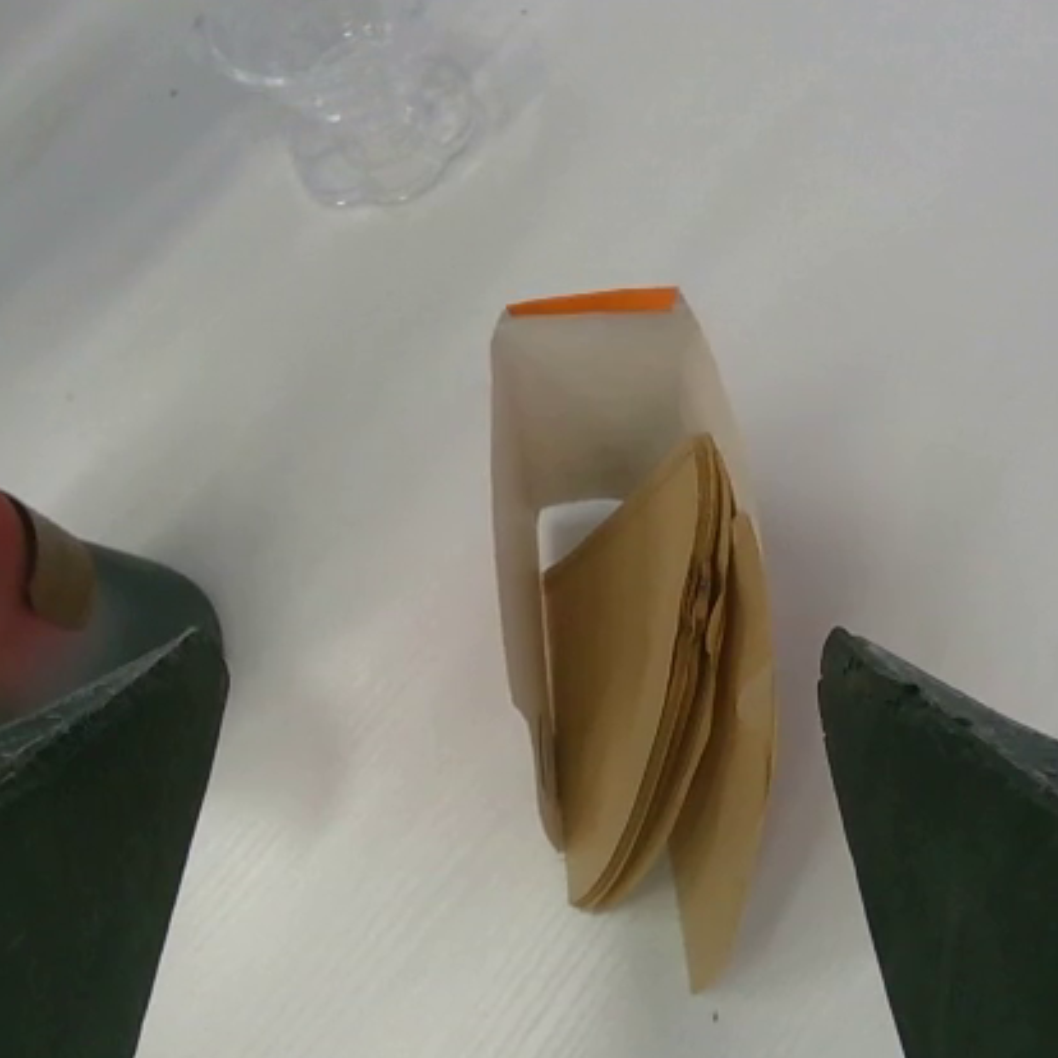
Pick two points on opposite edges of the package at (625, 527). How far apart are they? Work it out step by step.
Physical size: about 16.1 cm
Edge pixels: (601, 295), (660, 854)
Apparent size = sqrt((660 - 601)^2 + (854 - 295)^2) = 562 px
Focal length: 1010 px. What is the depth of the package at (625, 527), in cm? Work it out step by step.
Distance = focal length * physical size / apparent size = 1010 * 16.1 / 562 = 28.9 cm
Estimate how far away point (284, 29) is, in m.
0.463
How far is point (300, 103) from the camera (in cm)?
49.5
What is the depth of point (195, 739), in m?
0.136
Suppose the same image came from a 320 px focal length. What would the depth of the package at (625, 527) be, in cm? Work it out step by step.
Distance = focal length * physical size / apparent size = 320 * 16.1 / 562 = 9.2 cm
